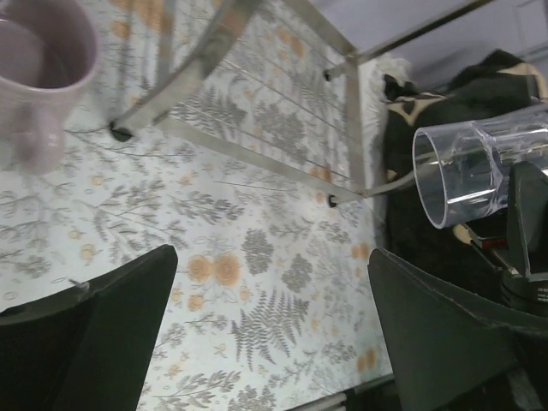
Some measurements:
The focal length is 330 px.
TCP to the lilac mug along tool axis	21 centimetres
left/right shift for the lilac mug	19 centimetres to the left
